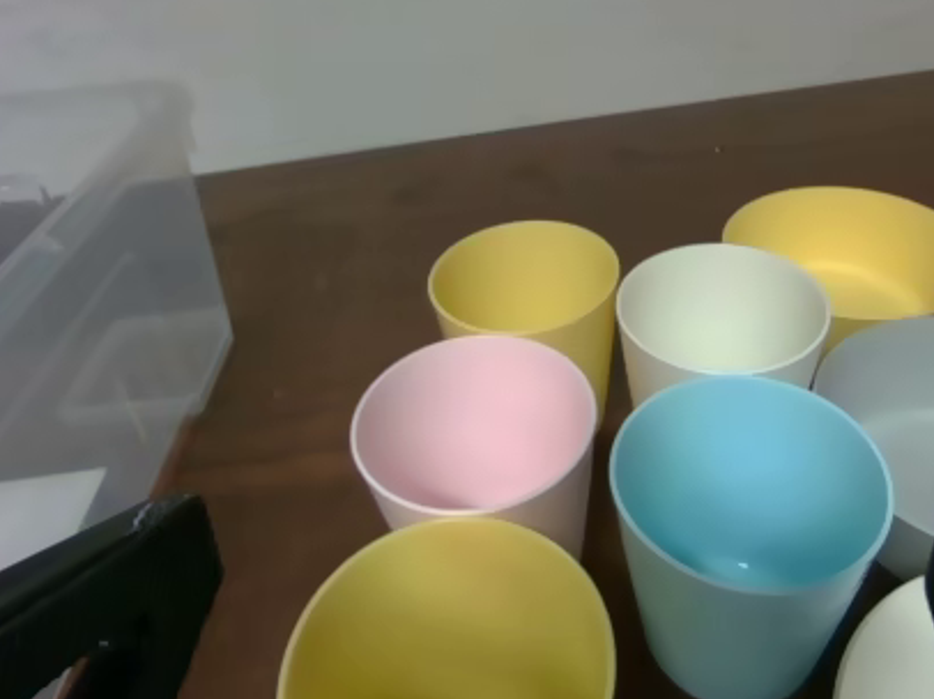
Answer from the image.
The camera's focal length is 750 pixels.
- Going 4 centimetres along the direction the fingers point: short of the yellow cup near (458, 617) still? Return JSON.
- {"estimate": true}
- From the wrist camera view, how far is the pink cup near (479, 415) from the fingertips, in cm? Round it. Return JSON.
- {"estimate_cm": 18}
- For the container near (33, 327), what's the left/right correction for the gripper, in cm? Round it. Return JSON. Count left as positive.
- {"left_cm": 17}
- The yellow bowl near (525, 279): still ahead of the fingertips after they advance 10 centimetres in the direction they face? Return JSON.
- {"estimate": true}
